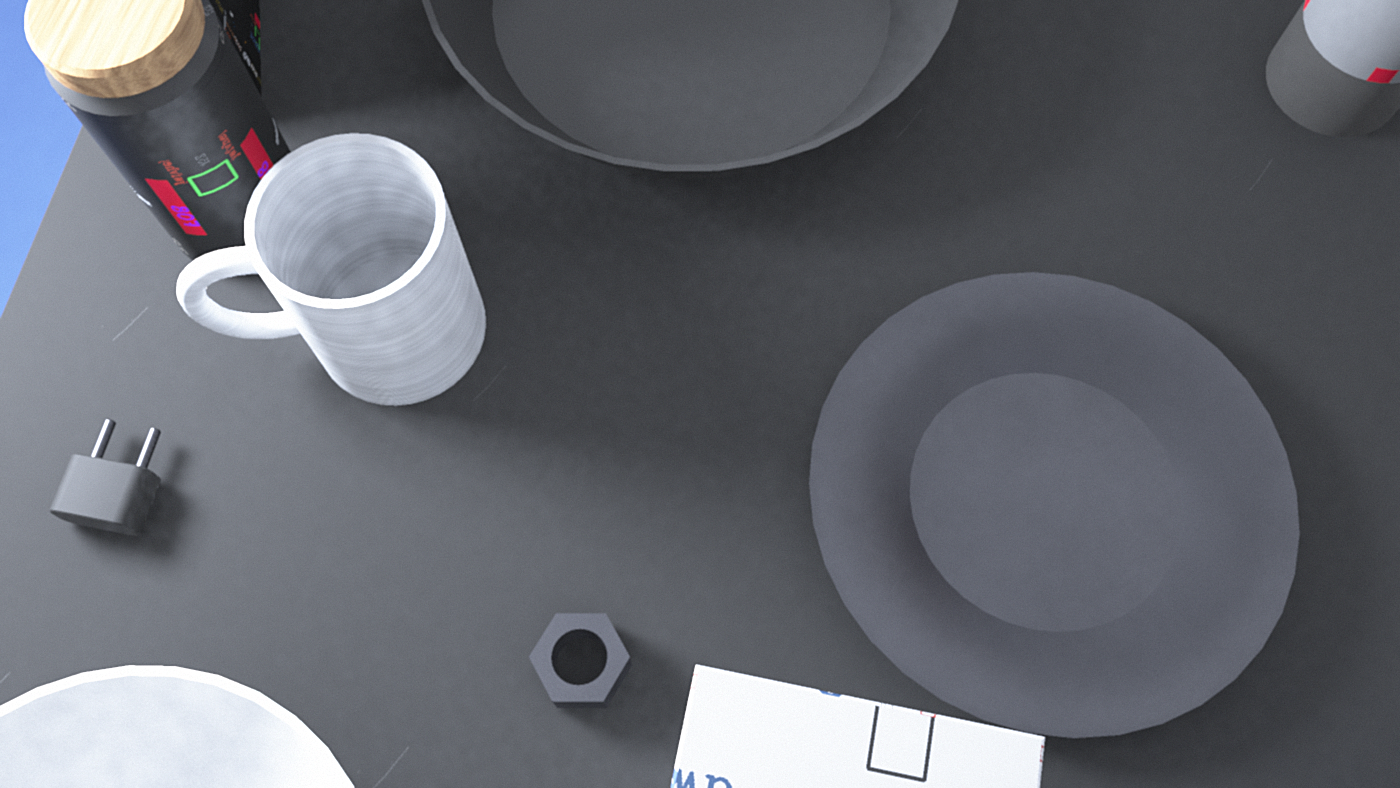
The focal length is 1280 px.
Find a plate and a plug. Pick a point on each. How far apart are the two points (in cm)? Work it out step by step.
Plate: at (1054, 505), depth ≈ 50.2 cm
Plug: at (108, 488), depth ≈ 49.2 cm
Offset across the image ≈ 36.8 cm
Depth offset = 50.2 − 49.2 = 1.0 cm
Straight-line distance = √(offset across the image² + depth offset²) = √(36.8² + 1.0²) = 36.8 cm
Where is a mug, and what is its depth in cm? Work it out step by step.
Position in the image: (352, 248)
Edge pixels: (248, 209), (485, 320)
Size in pixels = √((485 − 248)² + (320 − 209)²) = 262 px
Actual size ≈ 10.5 cm
Distance = focal length × actual size / size in pixels = 1280 × 10.5 / 262 = 51.3 cm
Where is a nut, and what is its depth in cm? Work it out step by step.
Position in the image: (567, 633)
Edge pixels: (556, 614), (606, 707)
Size in pixels = √((606 − 556)² + (707 − 614)²) = 106 px
Actual size ≈ 3.9 cm
Distance = focal length × actual size / size in pixels = 1280 × 3.9 / 106 = 47.1 cm
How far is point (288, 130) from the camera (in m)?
0.574
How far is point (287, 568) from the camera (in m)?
0.498
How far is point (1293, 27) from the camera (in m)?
0.557
